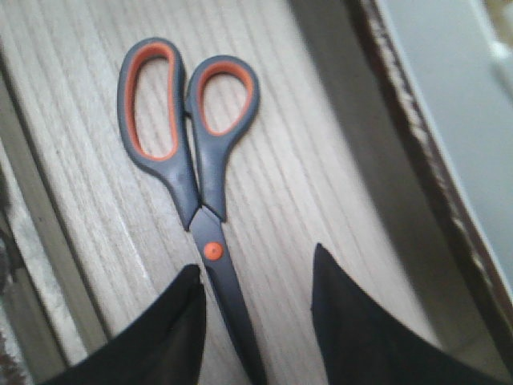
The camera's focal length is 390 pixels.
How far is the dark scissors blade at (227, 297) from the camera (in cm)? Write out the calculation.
Real size: about 1.3 cm
Endpoints: (218, 301), (242, 293)
Size in pixels = sqrt((242 - 218)^2 + (301 - 293)^2) = 25 px
Distance = focal length * real size / size in pixels = 390 * 1.3 / 25 = 20.3 cm
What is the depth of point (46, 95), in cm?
20.7
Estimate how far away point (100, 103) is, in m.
0.21
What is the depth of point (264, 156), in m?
0.23
